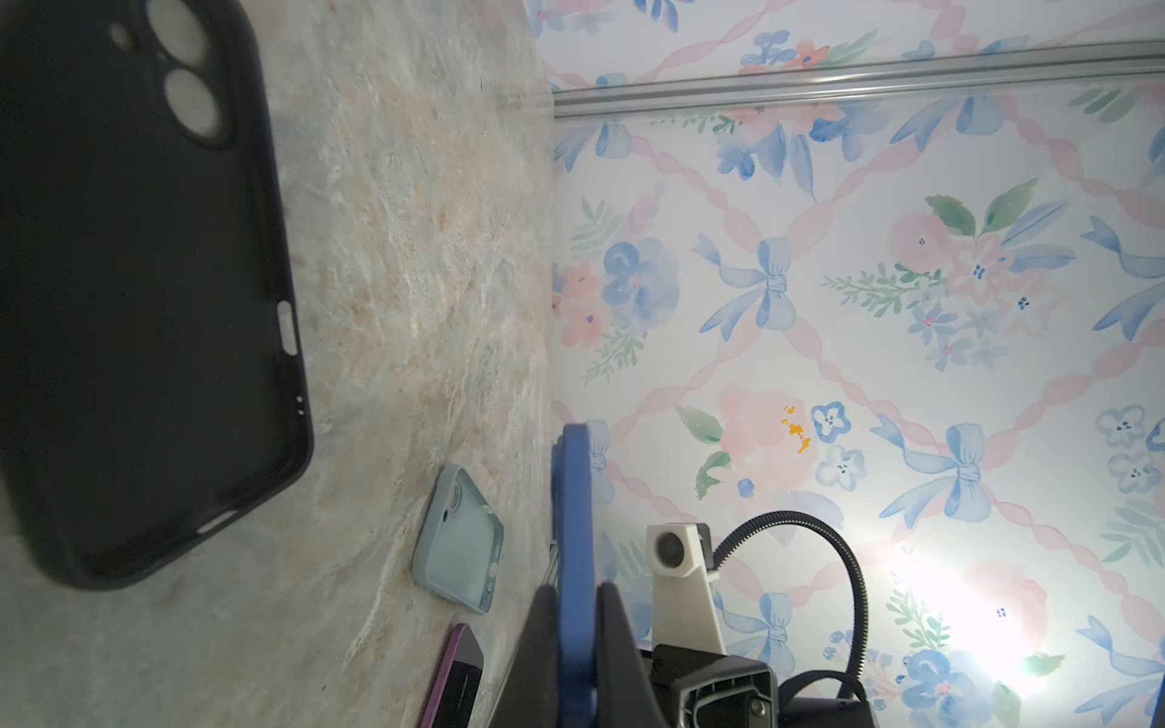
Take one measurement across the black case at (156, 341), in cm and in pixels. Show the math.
Real size ≈ 13.6 cm
Opposite edges: (156, 39), (156, 568)
Apparent size = 568 - 39 = 529 px
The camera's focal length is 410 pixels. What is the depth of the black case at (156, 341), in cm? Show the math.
Depth = focal length · real size / apparent size = 410 · 13.6 / 529 = 10.5 cm
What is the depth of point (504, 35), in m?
0.407
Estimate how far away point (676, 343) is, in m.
0.700
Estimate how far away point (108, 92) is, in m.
0.102
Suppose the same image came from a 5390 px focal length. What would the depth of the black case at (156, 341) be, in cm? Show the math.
Depth = focal length · real size / apparent size = 5390 · 13.6 / 529 = 138.6 cm
